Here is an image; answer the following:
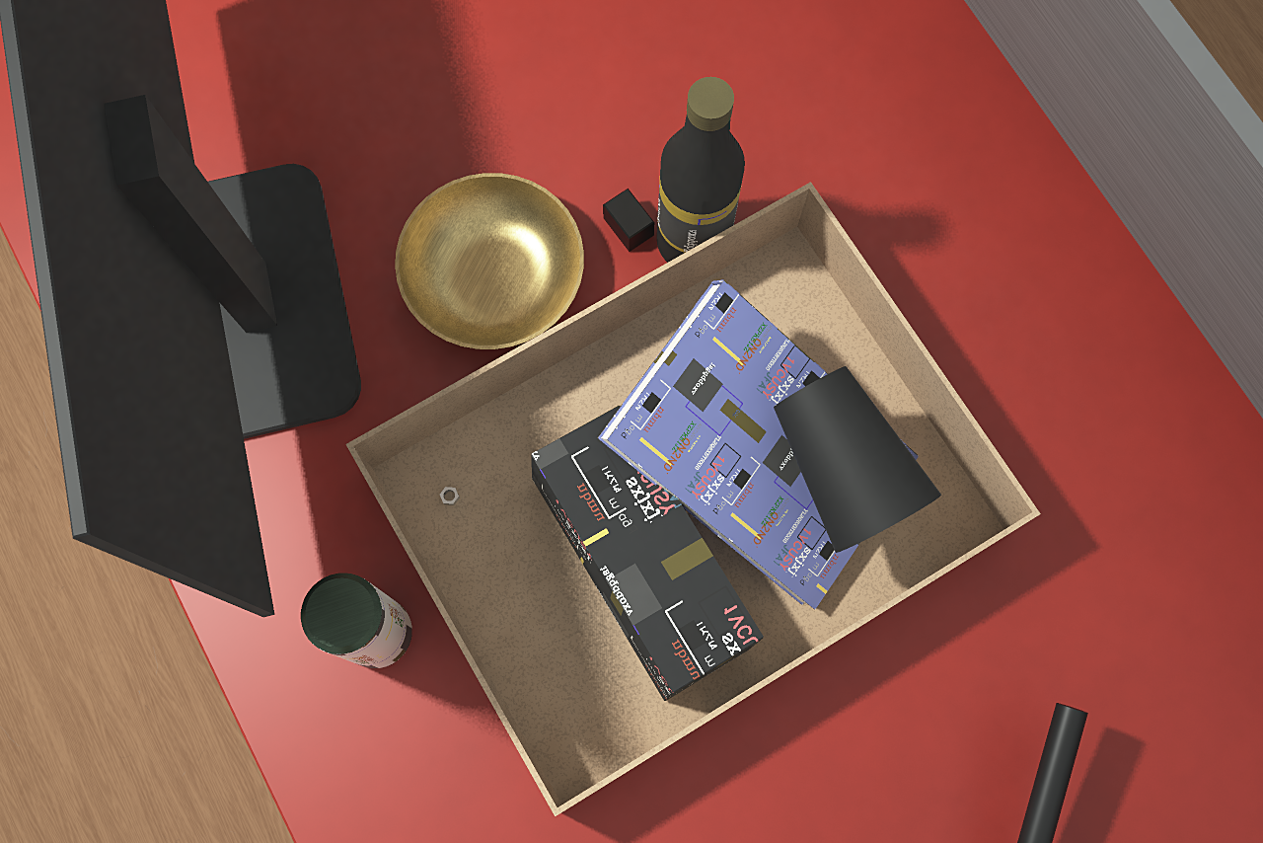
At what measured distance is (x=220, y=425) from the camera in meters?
0.885

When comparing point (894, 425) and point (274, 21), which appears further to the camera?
point (274, 21)

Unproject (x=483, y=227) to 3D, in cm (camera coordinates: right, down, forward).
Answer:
(-12.0, -15.7, 105.9)

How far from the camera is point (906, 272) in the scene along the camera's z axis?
1056mm

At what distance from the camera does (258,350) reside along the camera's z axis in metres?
1.026

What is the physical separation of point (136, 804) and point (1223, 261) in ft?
4.480

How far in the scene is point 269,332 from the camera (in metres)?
1.030

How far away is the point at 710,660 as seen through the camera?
90.1 centimetres

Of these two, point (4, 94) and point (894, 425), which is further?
point (4, 94)

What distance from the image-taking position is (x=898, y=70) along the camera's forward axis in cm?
110.2

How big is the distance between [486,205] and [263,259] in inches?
7.23

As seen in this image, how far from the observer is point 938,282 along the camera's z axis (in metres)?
1.053

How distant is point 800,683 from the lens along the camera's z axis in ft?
3.187

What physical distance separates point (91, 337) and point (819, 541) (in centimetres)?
52.7

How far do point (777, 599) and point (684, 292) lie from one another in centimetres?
25.5

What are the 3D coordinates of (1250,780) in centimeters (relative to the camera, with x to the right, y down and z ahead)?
(45.3, 26.3, 95.5)

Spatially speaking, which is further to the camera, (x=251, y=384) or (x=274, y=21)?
(x=274, y=21)
